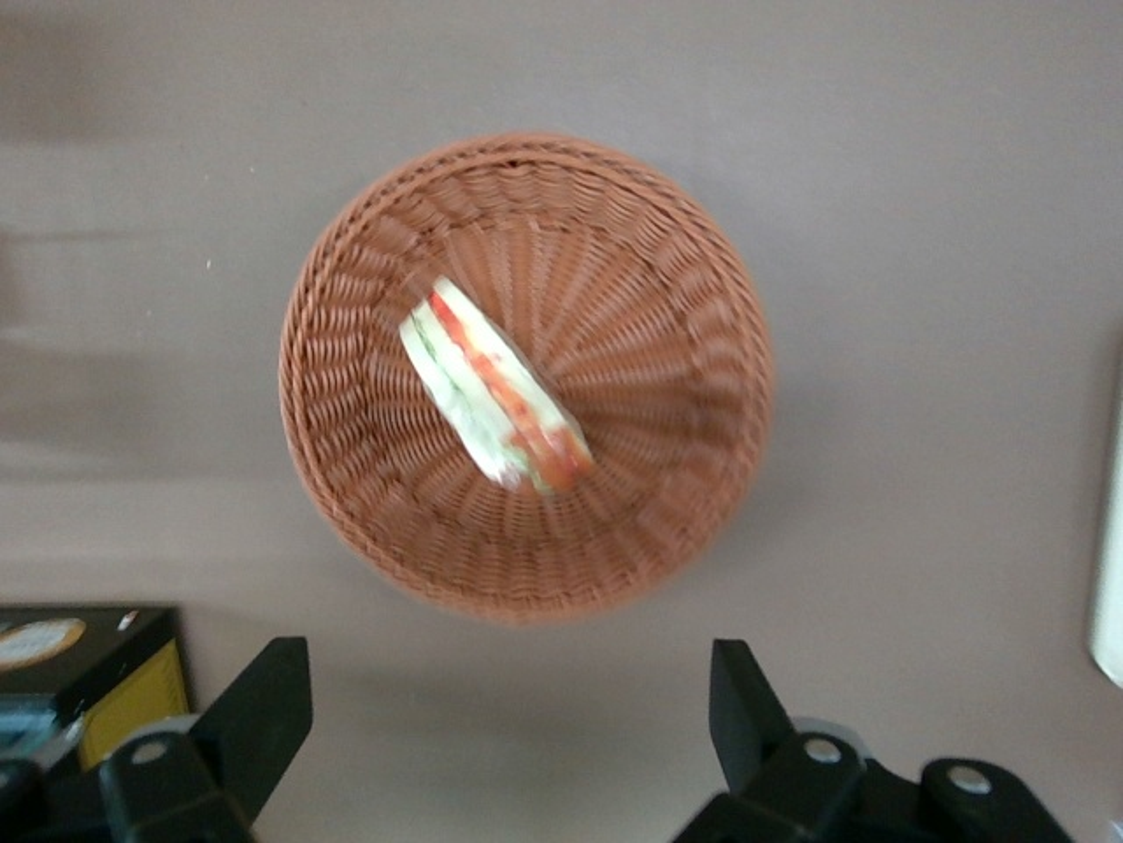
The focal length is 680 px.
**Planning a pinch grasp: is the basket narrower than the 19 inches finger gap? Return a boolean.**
True

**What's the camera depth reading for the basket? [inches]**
Roughly 16.9 inches.

